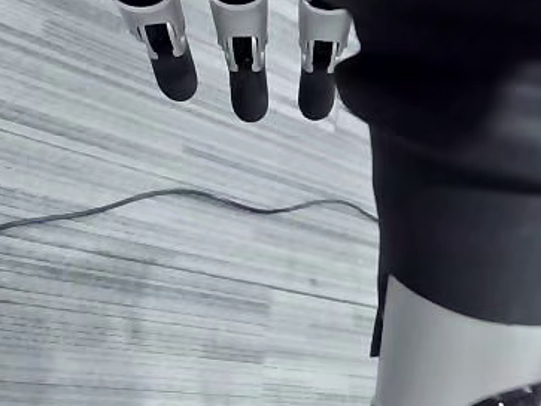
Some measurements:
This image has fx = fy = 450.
nearer the camera? the point at column 139, row 364 or the point at column 526, row 405
Answer in a sentence. -> In the depth comparison of the point at column 139, row 364 and the point at column 526, row 405, the closer one is the point at column 526, row 405.
how far the point at column 422, row 167 from the point at column 139, row 364
In inches, please. A rough figure will do. Answer in a sentence. -> The direct distance between the point at column 422, row 167 and the point at column 139, row 364 works out to 23 inches.
When you look at this photo, can you tell me which of the two, the point at column 397, row 223 or the point at column 145, row 317, is positioned farther away from the camera that took it? Answer in a sentence. -> Ranking the point at column 397, row 223 and the point at column 145, row 317 by depth, the farther comes out as the point at column 145, row 317.
what is distance between the point at column 152, row 402 and the point at column 397, row 223
In inches, please. A rough figure will do. Answer in a sentence. -> The segment joining the point at column 152, row 402 and the point at column 397, row 223 has a length of 23 inches.
Check whether the distance from the camera to the point at column 418, row 375 is below 6 inches. -> Yep.
What's the depth to the point at column 152, row 402 in inches? A rough figure will do. Answer in a sentence. -> Looking through the camera, the point at column 152, row 402 is about 23 inches away.
